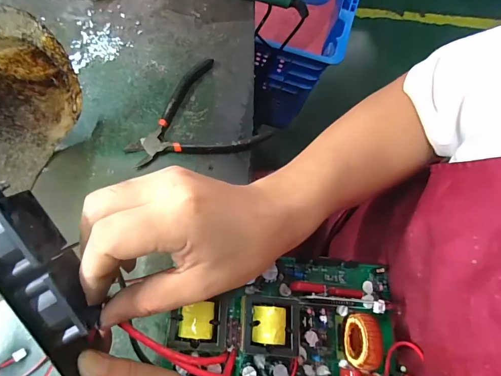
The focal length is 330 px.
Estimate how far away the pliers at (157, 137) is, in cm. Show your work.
Edges: (125, 150), (272, 132)
Real span across the view: about 16.3 cm
Span in pixels = sqrt((272 - 125)^2 + (150 - 132)^2) = 148 px
Depth = focal length * real span / span in pixels = 330 * 16.3 / 148 = 36.3 cm
